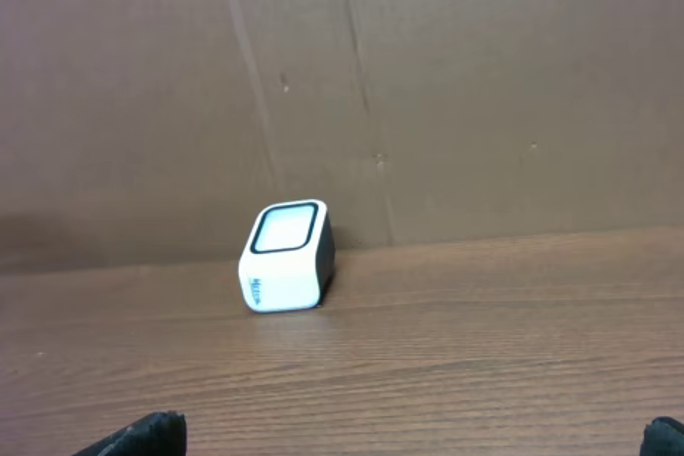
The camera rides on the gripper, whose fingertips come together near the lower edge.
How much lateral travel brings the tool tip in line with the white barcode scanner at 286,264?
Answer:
Left by 13.9 centimeters.
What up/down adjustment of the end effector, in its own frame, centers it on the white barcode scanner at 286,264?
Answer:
Down by 14.0 centimeters.
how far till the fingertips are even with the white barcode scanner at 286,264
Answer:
Approx. 38.8 centimeters.
